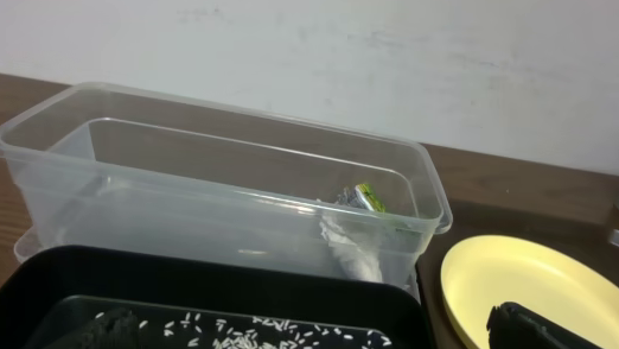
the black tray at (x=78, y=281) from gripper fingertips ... 241 mm
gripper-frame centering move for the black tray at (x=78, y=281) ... left by 164 mm, then down by 105 mm
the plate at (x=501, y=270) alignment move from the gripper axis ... right by 185 mm, then down by 164 mm
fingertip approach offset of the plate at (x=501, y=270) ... 232 mm
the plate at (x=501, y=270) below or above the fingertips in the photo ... above
